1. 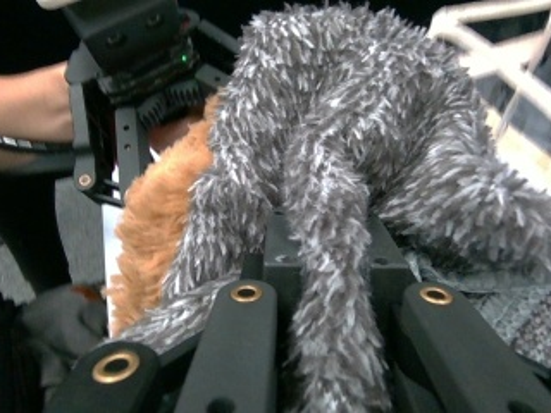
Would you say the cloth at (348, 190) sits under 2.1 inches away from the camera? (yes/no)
no
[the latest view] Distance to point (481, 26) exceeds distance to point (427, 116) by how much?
approx. 10.6 inches
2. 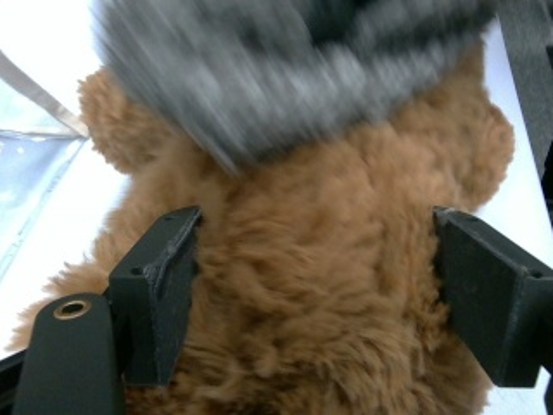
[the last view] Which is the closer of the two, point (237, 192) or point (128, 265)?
point (128, 265)
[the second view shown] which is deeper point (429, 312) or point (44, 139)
point (44, 139)
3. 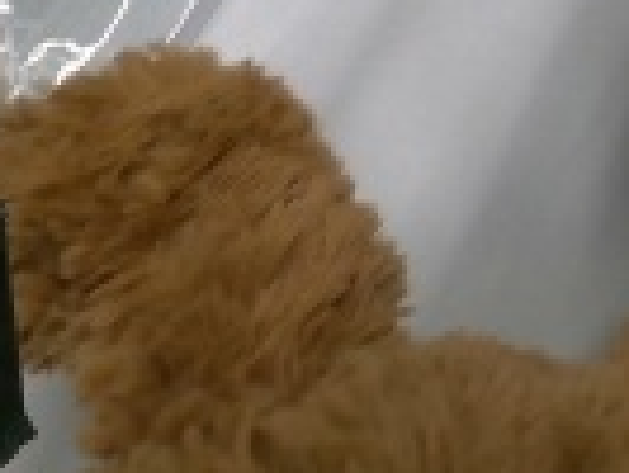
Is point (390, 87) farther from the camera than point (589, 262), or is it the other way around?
point (390, 87)
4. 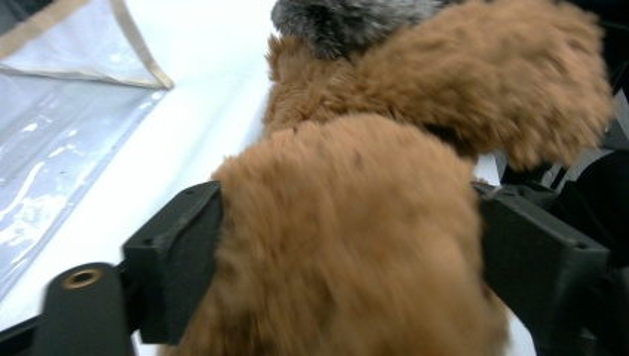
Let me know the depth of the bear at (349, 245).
approx. 3.3 inches
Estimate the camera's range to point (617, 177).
approx. 11.3 inches
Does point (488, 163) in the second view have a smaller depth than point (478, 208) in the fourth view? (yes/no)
no
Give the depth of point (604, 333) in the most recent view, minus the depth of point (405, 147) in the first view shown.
-1.3 inches
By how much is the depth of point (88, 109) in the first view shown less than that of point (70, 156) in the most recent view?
2.9 inches
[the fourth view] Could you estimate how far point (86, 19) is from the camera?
approx. 15.5 inches
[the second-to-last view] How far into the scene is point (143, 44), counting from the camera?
approx. 14.1 inches
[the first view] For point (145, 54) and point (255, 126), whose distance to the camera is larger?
point (145, 54)
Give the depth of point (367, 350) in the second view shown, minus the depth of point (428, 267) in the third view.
-8.2 inches
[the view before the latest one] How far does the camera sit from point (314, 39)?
approx. 13.4 inches
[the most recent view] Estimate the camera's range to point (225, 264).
approx. 3.4 inches
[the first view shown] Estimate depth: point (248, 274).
approx. 3.3 inches
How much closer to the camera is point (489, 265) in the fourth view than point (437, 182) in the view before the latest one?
8.5 inches
